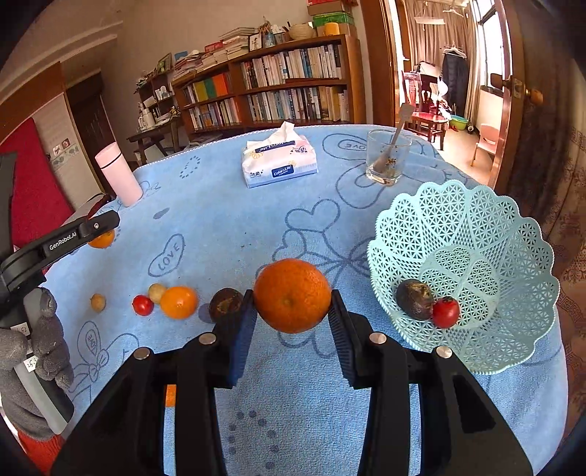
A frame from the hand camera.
Give me the width of the orange near (292, 293), please.
Answer:
about 3.7 centimetres
Checking: how far is the tomato near (446, 308) from my camera right now?
Answer:
about 15.6 centimetres
How far away does the dark wrinkled fruit near (414, 296) sit from the point where this was shot?
Answer:
about 16.5 centimetres
Which lies at a shorter distance from the camera: the orange near (292, 293) or the light blue lattice basket?
Answer:
the orange
